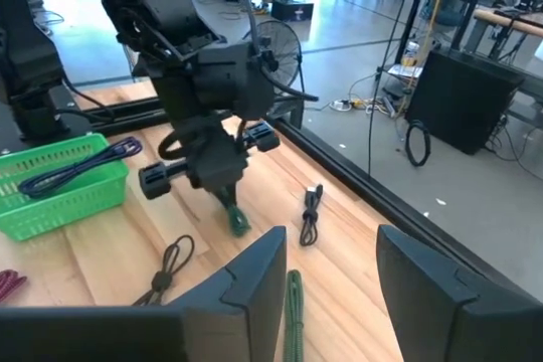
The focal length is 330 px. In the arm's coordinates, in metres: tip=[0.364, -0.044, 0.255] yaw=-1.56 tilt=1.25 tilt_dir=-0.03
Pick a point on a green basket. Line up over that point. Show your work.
Green basket: pixel (23, 216)
Spot straight below the gripper: below the image
Error right in the image ~ -0.301 m
Error up in the image ~ 0.183 m
Image right, in the arm's axes = (cos(yaw), sin(yaw)) = (cos(-1.56), sin(-1.56)) = (0.011, -1.000)
Image up, in the arm's axes = (-sin(yaw), cos(yaw)) = (1.000, 0.011)
Move = error right * image right + error up * image up = -0.301 * (0.011, -1.000) + 0.183 * (1.000, 0.011) = (0.180, 0.303) m
Goal = tip + move = (0.364, -0.044) + (0.180, 0.303) = (0.544, 0.259) m
Distance to move = sqrt(0.180**2 + 0.303**2) = 0.352 m
Lined up already (within 0.02 m)? 0.352 >= 0.02, so no
